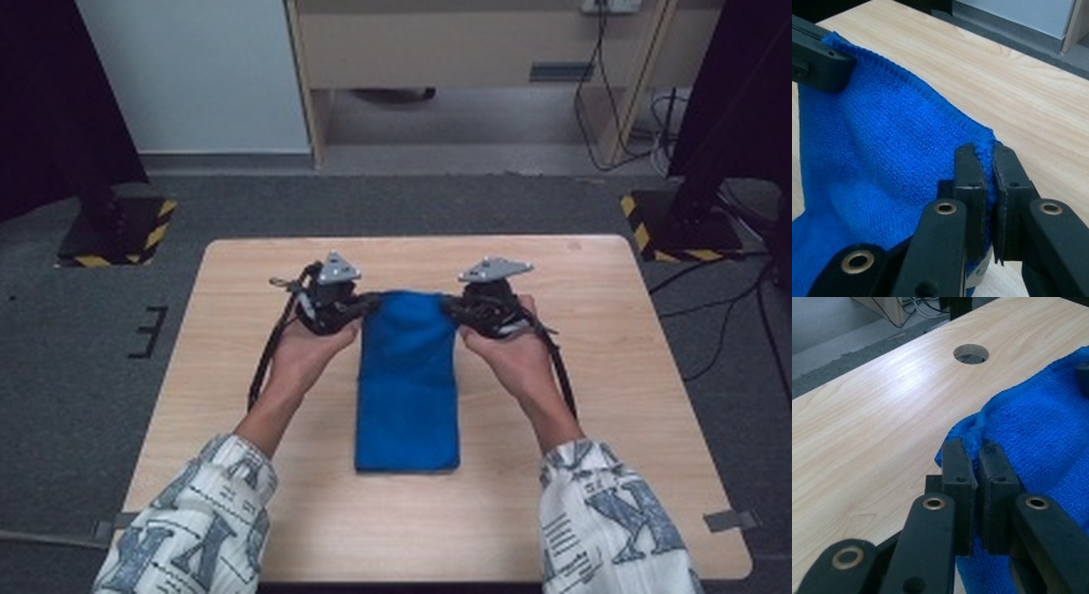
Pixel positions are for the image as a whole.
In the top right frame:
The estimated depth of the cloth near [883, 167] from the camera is 13.4cm.
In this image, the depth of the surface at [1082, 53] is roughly 135.1cm.
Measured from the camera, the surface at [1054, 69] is 33.8cm away.
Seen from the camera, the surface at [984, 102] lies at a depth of 30.7cm.
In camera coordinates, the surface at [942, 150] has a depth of 10.4cm.
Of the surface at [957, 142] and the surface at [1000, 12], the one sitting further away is the surface at [1000, 12].
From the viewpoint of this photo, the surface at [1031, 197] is 7.3cm away.
